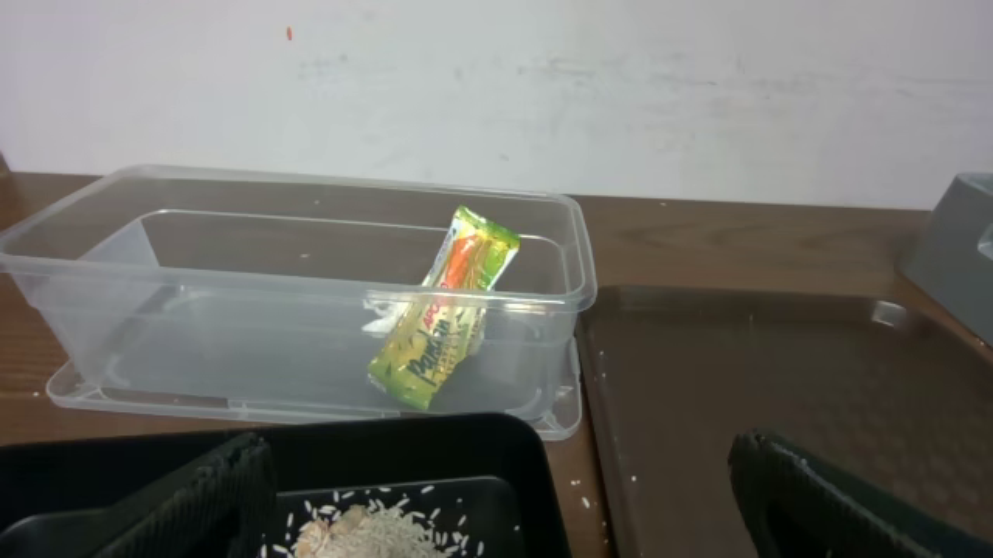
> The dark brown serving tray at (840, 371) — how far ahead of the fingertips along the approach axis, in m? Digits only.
0.229
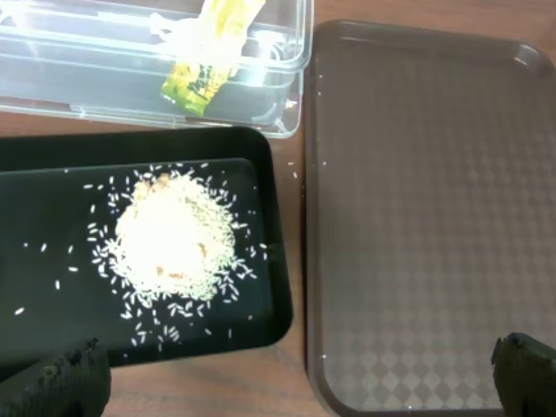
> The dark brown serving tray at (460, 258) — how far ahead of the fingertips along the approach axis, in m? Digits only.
0.266
